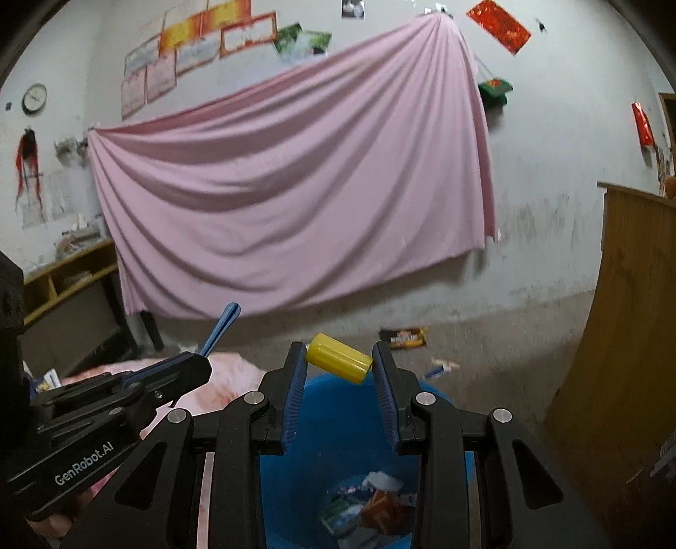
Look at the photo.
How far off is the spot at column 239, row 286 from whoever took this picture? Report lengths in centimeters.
The depth is 104.4 cm.
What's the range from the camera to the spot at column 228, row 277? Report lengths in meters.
Maybe 1.028 m.
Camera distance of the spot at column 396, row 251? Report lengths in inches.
Roughly 39.2 in from the viewpoint.
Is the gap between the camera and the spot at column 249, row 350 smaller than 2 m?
yes
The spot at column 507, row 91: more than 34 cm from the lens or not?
yes
